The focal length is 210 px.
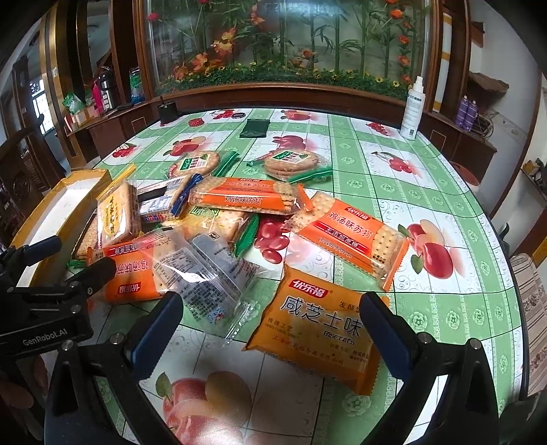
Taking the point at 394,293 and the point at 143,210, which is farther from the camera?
the point at 143,210

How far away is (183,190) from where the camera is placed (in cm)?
20.1

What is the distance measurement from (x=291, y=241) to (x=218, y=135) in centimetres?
31.2

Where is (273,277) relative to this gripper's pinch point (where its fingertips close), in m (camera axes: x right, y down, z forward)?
(0.001, 0.004, 0.049)

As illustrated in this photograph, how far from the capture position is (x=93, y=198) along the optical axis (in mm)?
227

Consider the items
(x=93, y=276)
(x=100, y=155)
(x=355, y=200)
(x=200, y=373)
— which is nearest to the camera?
(x=93, y=276)

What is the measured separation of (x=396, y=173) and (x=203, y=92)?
1.16m

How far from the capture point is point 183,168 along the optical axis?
278mm

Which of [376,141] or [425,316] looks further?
[376,141]

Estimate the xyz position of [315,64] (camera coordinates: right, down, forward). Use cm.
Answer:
(24.5, -92.3, 87.7)

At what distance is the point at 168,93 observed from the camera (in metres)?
1.04

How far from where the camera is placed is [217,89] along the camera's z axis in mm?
974

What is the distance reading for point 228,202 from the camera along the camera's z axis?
195mm

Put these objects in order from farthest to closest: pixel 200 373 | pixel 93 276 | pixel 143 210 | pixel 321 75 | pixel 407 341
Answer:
pixel 321 75
pixel 143 210
pixel 200 373
pixel 93 276
pixel 407 341

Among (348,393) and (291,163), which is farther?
(291,163)

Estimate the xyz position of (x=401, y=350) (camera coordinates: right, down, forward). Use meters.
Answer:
(0.051, 0.046, 0.060)

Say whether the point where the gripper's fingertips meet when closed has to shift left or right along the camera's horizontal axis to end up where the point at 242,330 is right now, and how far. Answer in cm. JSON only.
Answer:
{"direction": "left", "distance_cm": 2.3}

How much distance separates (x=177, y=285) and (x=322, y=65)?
1.26 m

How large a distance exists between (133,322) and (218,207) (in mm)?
138

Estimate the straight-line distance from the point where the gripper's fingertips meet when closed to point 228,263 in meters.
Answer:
0.04

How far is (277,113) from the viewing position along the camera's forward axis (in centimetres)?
47.5

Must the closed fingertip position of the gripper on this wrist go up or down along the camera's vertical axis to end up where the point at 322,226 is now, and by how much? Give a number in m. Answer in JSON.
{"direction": "up", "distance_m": 0.041}

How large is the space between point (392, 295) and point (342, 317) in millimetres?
65

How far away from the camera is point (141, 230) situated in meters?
0.19

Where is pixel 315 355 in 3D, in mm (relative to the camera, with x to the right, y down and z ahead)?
(29, 81, 118)

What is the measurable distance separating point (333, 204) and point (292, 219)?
4.8 centimetres

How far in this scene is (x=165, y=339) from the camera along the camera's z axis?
0.266ft
